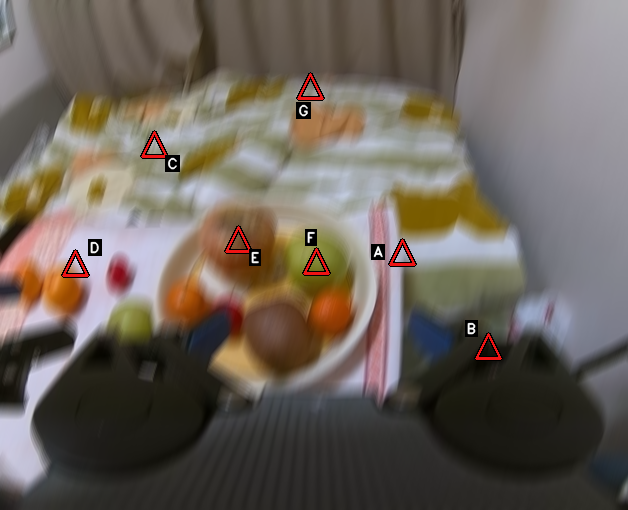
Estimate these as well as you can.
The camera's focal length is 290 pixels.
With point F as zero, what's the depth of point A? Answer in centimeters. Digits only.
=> 20.1
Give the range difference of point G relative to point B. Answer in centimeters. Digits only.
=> 96.4
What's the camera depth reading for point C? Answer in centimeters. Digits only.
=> 85.1
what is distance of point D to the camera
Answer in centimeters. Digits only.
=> 30.8
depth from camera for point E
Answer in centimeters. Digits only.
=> 23.2
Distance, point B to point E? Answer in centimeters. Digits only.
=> 19.8
